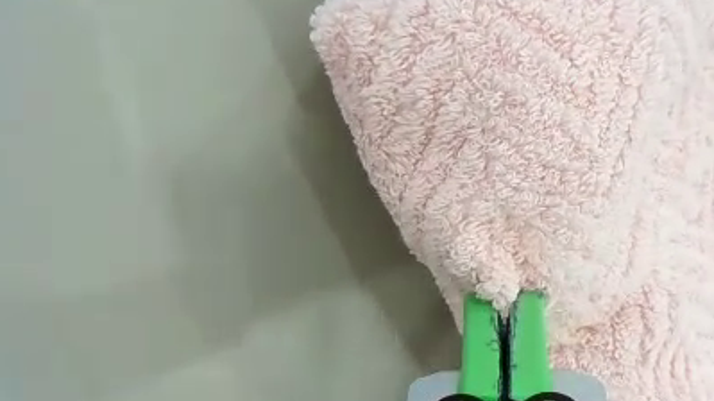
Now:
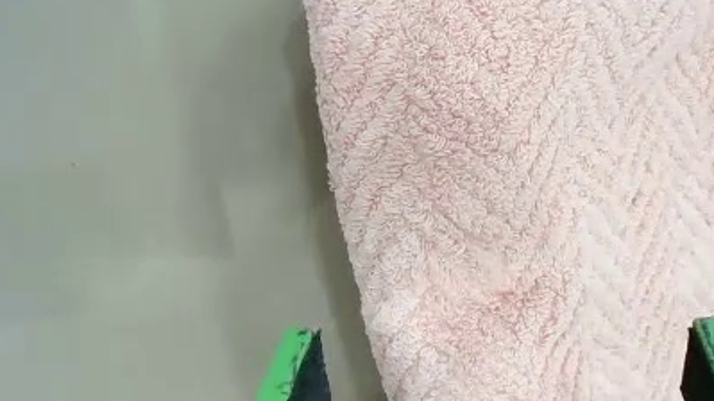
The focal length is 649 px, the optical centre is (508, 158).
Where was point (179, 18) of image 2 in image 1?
out of view
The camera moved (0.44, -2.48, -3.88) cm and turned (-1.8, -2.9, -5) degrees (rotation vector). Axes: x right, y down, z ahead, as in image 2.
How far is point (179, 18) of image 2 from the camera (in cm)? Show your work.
In image 1: out of view, so can't triangulate
Depth: about 16.9 cm
